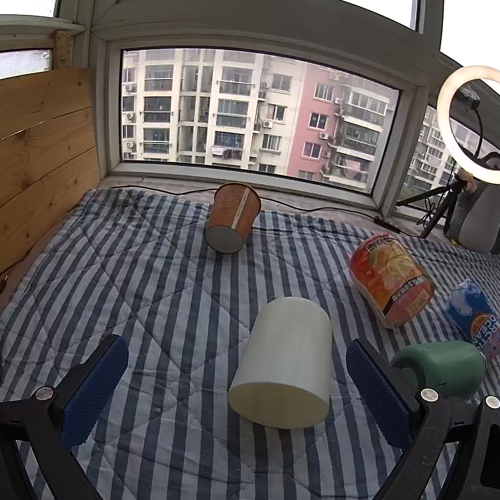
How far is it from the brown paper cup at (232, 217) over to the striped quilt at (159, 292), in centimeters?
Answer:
13.2 cm or so.
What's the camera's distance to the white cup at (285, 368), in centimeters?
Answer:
The depth is 15.8 cm.
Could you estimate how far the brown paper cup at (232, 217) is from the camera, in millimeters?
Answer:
Roughly 339 mm.
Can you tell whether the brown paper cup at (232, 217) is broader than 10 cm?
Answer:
No.
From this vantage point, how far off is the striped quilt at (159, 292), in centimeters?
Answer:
28.9 cm or so.
